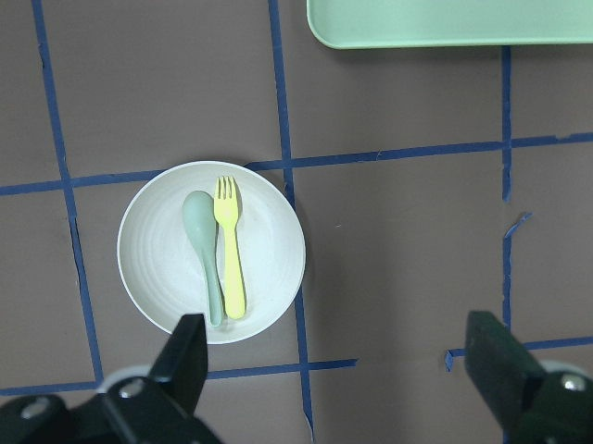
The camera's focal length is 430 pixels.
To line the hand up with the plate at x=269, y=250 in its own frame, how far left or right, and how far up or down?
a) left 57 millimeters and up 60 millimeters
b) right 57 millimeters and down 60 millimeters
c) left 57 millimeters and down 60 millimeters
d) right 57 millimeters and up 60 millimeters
c) left 57 millimeters and down 60 millimeters
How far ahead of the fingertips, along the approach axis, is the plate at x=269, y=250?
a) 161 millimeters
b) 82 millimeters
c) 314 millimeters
c) 314 millimeters
